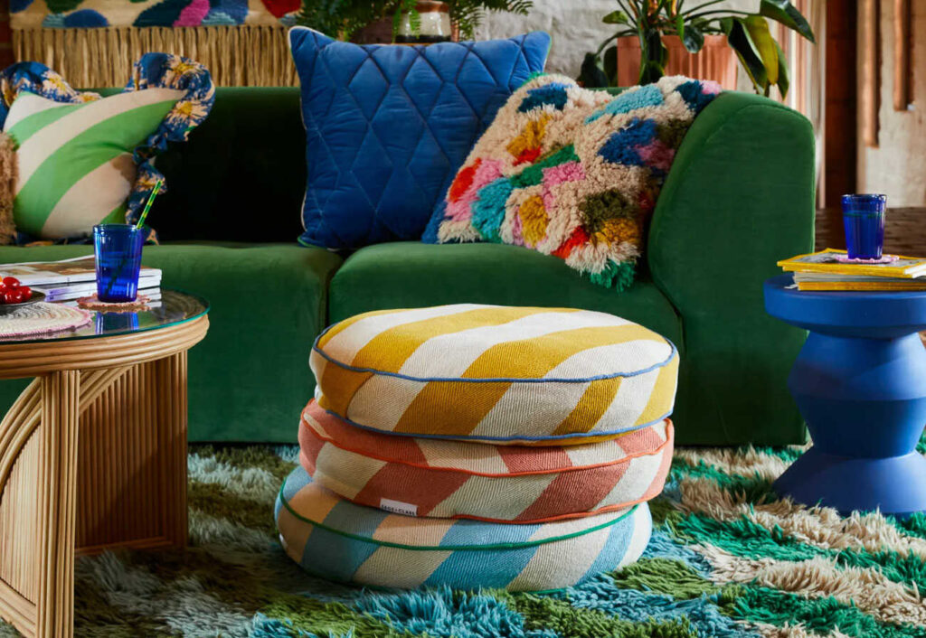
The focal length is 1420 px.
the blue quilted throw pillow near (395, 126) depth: 3.47 m
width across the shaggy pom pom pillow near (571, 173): 0.50 m
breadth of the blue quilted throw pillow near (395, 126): 0.53 m
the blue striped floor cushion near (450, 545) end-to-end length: 0.59 m
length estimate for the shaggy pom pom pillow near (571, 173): 0.72 m
